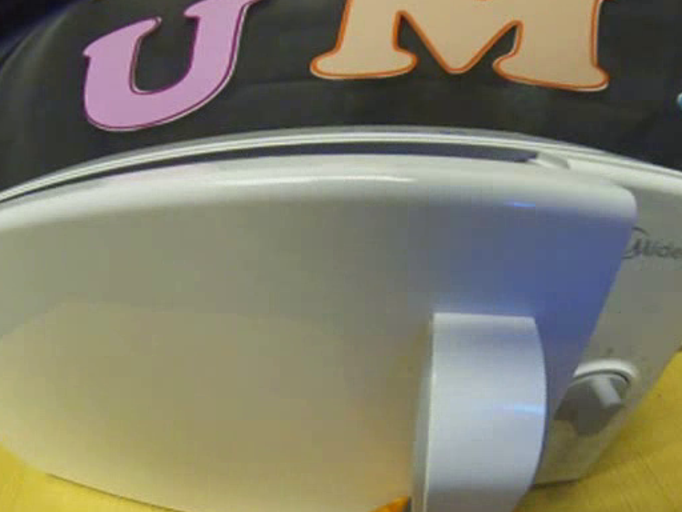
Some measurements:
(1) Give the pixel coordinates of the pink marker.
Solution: not in this picture
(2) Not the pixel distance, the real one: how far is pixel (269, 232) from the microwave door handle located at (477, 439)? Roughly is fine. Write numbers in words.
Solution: seven centimetres
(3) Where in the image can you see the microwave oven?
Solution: (664, 266)
